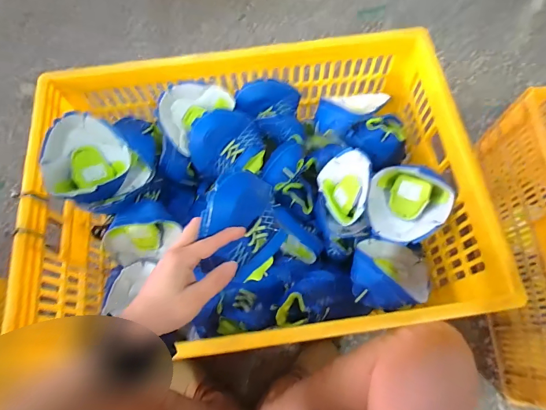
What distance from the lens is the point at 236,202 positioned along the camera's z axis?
1.271 ft

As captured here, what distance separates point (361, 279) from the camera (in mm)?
588

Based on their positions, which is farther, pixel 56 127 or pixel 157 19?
pixel 157 19

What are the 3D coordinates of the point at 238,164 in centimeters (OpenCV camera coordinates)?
(-6.4, -7.5, 66.0)

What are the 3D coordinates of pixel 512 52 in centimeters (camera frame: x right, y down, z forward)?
(74.3, -47.3, 109.0)

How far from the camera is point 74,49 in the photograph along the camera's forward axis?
4.079 ft

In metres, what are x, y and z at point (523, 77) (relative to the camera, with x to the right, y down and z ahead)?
(0.754, -0.382, 1.057)

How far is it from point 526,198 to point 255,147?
0.55 meters

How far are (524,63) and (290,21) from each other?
0.76 meters

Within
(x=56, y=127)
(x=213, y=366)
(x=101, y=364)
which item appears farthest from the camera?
(x=213, y=366)

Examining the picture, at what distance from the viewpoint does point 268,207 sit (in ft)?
1.53

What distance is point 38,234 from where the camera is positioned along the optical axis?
52.6 cm

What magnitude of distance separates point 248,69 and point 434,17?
0.87 metres

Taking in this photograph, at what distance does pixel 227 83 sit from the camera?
0.65m

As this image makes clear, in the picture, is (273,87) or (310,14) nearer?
(273,87)

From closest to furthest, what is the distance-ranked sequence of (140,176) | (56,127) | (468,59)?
(56,127)
(140,176)
(468,59)

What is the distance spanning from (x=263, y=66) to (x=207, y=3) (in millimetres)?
756

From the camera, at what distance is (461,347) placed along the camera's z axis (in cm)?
46.1

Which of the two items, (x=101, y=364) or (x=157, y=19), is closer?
(x=101, y=364)

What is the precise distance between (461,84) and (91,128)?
1.02 m

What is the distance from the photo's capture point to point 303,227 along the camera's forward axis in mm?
690

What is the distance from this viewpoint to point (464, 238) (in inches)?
21.56

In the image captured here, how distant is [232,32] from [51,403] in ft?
3.77
